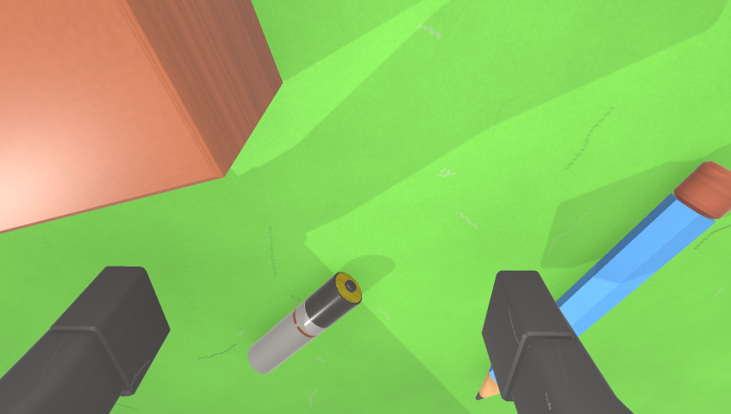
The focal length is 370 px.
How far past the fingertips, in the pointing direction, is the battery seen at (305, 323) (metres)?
Approximately 0.005 metres.
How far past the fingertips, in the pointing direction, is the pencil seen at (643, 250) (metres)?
Approximately 0.007 metres.
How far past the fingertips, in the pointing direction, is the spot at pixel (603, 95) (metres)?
Approximately 0.014 metres.
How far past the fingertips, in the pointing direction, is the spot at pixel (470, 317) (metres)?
Approximately 0.016 metres.
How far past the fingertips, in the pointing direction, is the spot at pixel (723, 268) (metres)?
Approximately 0.017 metres.
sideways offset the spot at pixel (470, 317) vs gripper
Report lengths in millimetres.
Right 44 millimetres.
